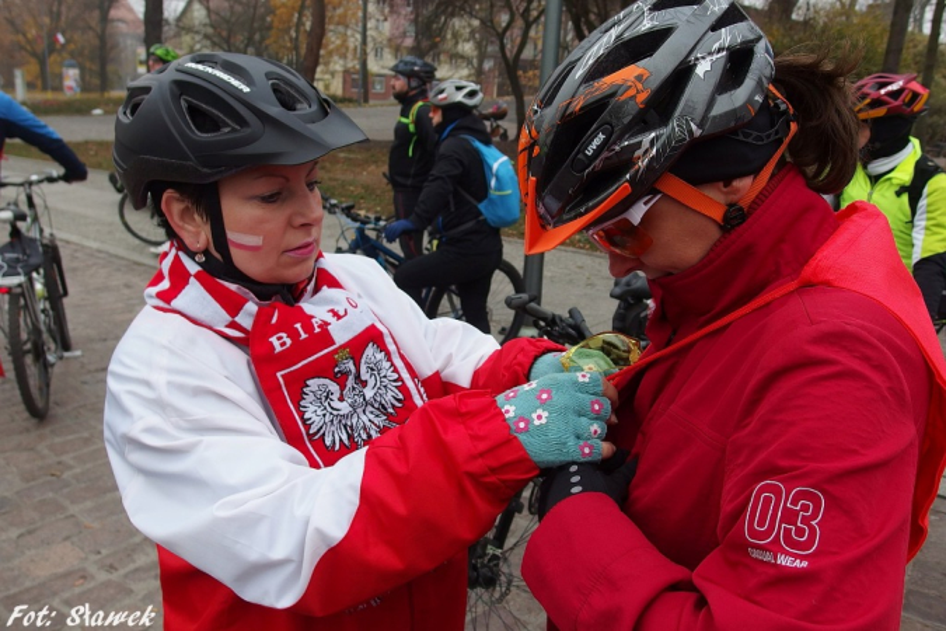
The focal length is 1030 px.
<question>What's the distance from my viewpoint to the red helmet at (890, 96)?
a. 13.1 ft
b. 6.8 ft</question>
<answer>a</answer>
